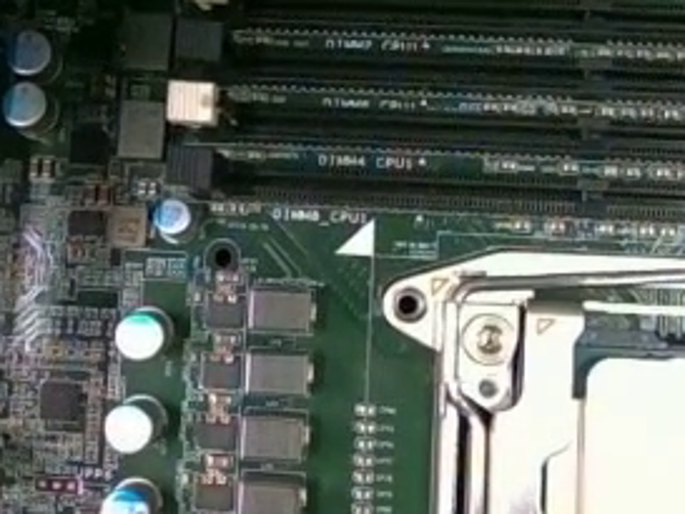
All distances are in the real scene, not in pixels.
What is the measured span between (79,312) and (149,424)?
2.4cm

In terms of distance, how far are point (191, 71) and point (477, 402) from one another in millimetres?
70

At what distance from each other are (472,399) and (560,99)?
5.3 cm

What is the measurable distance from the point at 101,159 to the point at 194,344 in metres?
0.04

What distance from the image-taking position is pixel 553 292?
168 mm

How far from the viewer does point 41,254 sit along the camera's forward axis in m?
0.17

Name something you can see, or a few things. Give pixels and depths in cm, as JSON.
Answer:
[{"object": "cpu cover", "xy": [493, 490], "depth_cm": 16.3}]

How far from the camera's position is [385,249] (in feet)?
0.56

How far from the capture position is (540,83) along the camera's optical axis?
170 mm

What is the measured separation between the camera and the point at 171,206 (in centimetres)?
16.2

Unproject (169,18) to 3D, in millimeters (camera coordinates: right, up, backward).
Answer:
(-30, 41, -170)

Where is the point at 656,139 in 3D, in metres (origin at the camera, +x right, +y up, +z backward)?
(0.052, 0.020, -0.169)

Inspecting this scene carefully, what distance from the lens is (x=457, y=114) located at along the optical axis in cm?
17.0

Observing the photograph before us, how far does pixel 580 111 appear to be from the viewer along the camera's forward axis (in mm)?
170

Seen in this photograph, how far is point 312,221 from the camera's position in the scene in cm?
17.1
